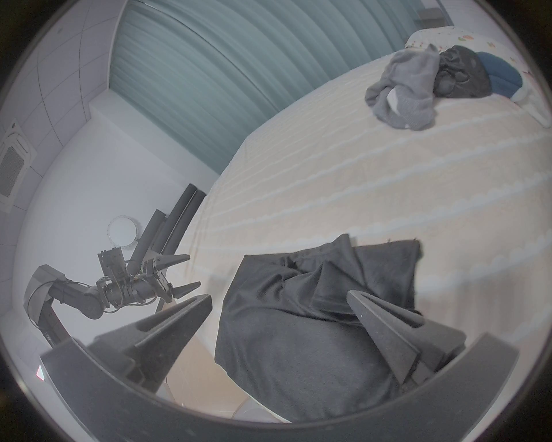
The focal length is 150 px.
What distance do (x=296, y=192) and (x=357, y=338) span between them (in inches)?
10.88

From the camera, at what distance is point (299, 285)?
175 millimetres

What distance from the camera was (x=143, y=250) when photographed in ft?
5.533

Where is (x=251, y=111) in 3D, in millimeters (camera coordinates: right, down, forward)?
(-272, -1211, 1407)

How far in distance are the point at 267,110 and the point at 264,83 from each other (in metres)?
0.298

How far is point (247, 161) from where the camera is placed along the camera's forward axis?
756 millimetres

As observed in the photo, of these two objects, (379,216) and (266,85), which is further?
(266,85)

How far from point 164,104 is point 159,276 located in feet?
8.004

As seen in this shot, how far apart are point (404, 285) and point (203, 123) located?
91.81 inches

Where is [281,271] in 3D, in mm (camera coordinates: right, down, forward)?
(8, 68, 198)

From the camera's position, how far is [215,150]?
2053 millimetres

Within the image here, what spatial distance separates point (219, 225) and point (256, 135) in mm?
902

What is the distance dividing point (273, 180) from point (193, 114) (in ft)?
6.604

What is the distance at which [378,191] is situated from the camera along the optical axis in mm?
190

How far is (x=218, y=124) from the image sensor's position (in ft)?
5.383

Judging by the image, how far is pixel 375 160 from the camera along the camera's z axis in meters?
0.217

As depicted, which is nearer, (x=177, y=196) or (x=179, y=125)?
(x=179, y=125)

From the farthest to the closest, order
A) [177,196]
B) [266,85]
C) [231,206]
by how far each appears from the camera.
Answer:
[177,196] > [266,85] > [231,206]

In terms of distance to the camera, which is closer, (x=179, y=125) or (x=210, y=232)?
(x=210, y=232)

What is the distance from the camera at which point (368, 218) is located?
0.598 feet

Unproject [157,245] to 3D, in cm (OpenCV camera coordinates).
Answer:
(-169.9, 34.0, 179.2)

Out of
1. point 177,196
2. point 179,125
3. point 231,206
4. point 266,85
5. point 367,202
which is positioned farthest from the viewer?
point 177,196

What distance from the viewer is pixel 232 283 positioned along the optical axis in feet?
0.923
